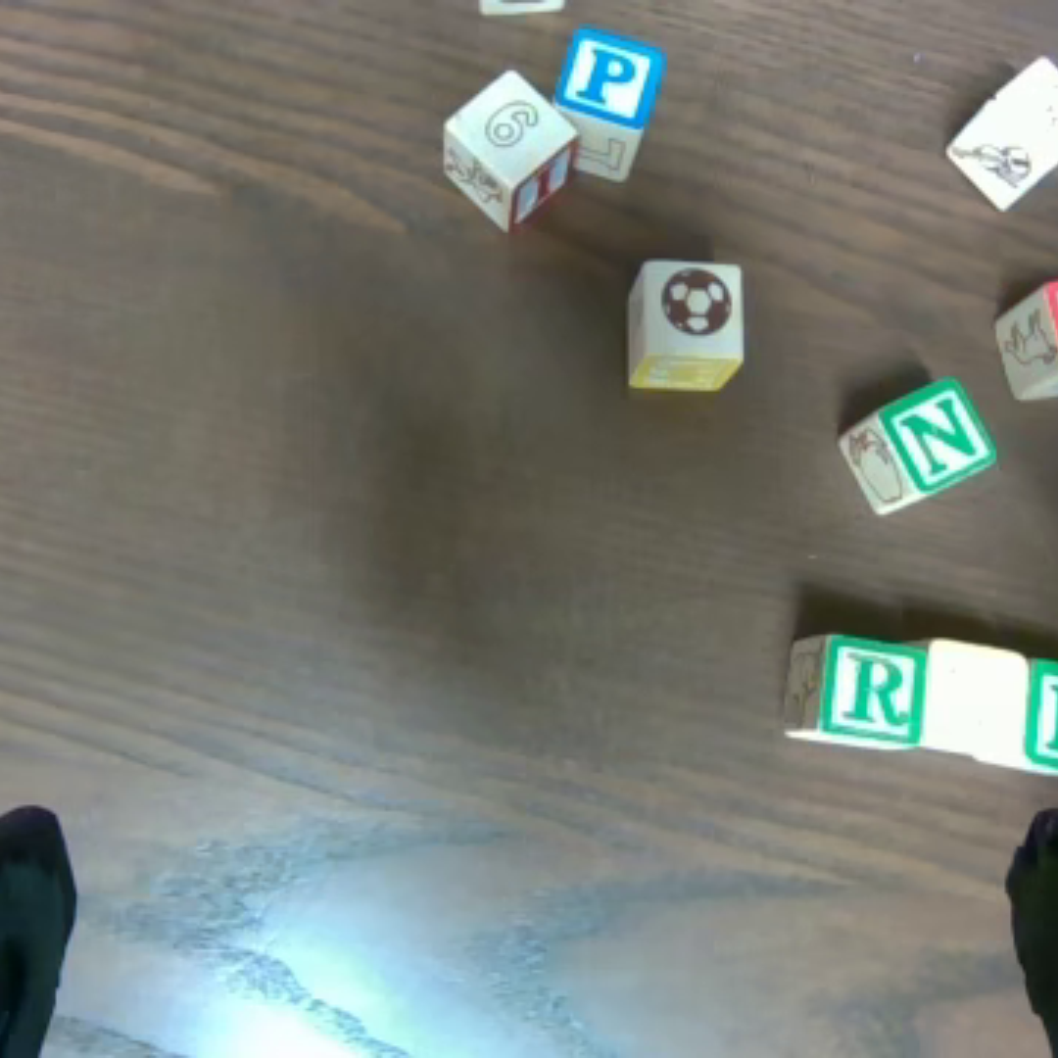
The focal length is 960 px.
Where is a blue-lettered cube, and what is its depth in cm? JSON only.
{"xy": [615, 69], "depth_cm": 29.6}
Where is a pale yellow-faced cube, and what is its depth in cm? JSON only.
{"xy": [686, 295], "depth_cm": 28.3}
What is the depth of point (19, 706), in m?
0.275
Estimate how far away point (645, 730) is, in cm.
28.9
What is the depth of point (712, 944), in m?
0.279
